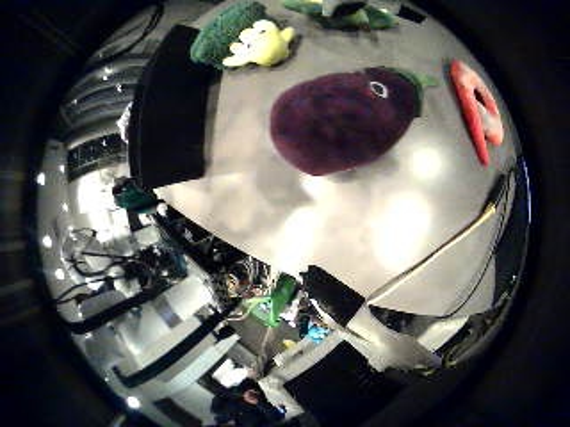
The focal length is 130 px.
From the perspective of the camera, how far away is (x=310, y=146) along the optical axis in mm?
84

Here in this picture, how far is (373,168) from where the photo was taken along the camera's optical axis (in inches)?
5.18

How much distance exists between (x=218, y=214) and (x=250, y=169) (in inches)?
5.77

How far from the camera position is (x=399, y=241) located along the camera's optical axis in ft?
0.44

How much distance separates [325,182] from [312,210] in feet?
0.14

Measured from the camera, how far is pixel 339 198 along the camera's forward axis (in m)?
0.16

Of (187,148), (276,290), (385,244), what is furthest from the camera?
(276,290)

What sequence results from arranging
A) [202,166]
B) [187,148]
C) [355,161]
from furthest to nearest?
1. [202,166]
2. [187,148]
3. [355,161]

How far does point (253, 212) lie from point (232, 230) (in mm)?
86

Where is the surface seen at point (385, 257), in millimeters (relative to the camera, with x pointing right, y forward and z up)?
(140, 149, -64)

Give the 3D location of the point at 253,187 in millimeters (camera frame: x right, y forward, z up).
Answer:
(-49, 219, 38)

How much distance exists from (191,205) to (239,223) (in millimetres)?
210

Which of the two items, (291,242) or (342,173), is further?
(291,242)

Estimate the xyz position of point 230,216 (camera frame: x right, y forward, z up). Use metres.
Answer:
(-0.110, 0.272, -0.012)

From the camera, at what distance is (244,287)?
2.622 ft

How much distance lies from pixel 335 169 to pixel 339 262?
5.72 inches

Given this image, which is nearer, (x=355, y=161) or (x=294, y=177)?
(x=355, y=161)

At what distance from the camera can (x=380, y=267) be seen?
0.512ft

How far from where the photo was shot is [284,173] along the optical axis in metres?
0.19

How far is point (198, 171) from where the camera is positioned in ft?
0.85

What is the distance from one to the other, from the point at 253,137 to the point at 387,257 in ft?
0.86

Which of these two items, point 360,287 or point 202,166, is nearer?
point 360,287

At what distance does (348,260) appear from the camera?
6.98 inches
